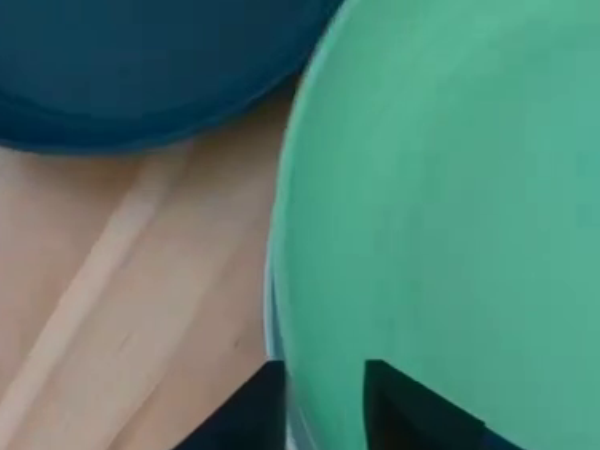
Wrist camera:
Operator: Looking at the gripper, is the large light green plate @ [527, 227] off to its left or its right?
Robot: Going by the photo, right.
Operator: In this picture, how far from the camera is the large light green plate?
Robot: The large light green plate sits about 0.164 metres away.
